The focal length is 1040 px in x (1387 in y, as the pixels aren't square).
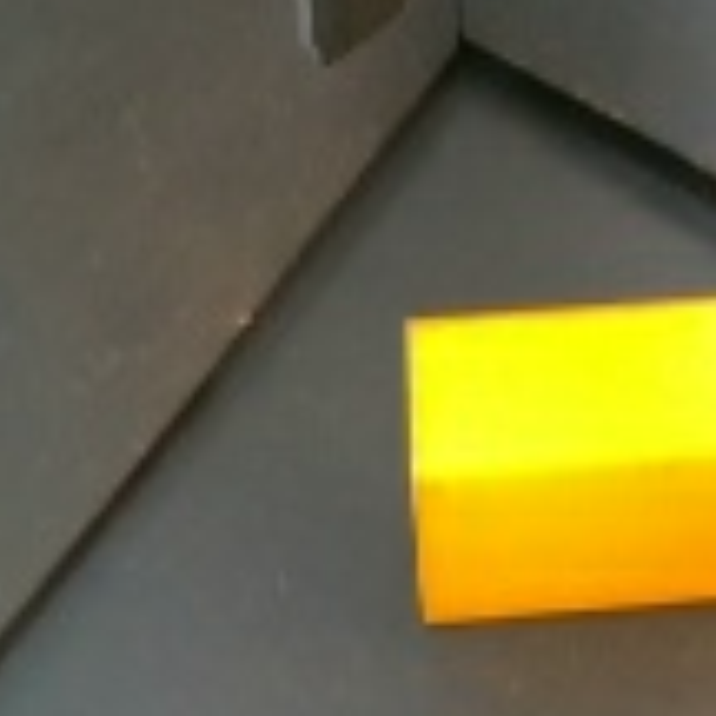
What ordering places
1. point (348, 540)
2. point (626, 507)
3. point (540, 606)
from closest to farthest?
point (626, 507), point (540, 606), point (348, 540)

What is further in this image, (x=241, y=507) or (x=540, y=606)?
(x=241, y=507)

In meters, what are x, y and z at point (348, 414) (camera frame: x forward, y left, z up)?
(0.277, 0.002, -0.011)

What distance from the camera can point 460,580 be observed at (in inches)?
9.00

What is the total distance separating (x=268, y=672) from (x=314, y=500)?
37 mm

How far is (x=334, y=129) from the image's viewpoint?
305 mm

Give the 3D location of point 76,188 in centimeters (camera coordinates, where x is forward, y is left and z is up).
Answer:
(26.3, 6.7, 3.0)

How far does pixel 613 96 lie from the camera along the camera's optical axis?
0.31 meters

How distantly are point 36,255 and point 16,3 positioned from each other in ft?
0.15

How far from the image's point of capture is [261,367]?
288 millimetres

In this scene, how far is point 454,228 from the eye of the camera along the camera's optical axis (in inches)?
12.04

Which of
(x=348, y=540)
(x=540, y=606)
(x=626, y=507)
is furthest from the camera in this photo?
(x=348, y=540)

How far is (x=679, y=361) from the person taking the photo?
0.21 metres

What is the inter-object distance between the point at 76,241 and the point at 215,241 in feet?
0.12

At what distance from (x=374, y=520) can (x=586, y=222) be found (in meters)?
0.10

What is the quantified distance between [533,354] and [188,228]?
10.3 cm

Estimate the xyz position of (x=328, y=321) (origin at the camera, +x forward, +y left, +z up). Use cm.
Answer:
(29.3, 0.7, 0.7)

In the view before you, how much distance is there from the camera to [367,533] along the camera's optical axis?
0.26m

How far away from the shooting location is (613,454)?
205 millimetres

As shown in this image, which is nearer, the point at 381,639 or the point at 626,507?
the point at 626,507

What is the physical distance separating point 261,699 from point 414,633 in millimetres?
37

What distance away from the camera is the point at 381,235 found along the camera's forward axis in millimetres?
307
